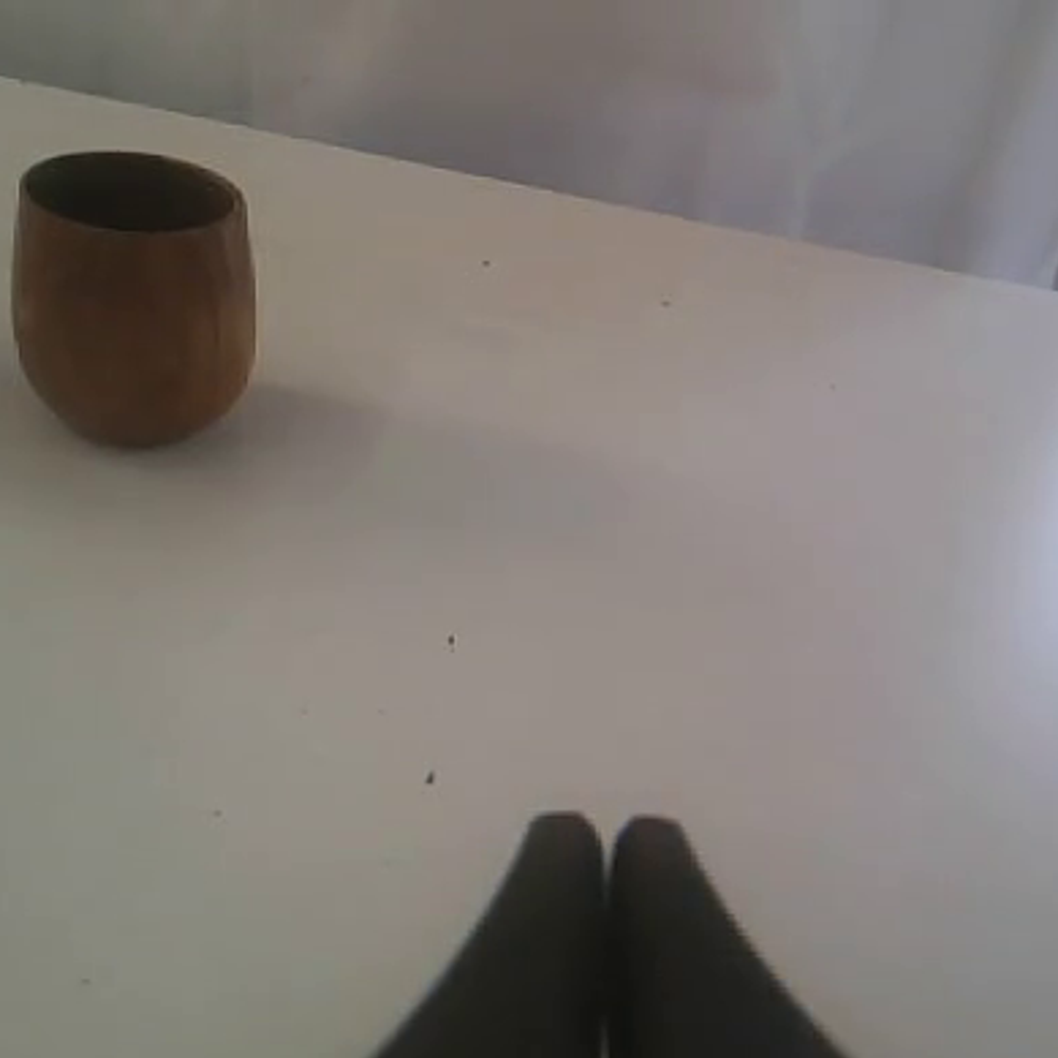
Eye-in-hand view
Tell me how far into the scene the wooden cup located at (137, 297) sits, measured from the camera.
Looks like 406 mm.
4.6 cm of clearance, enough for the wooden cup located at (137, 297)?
no
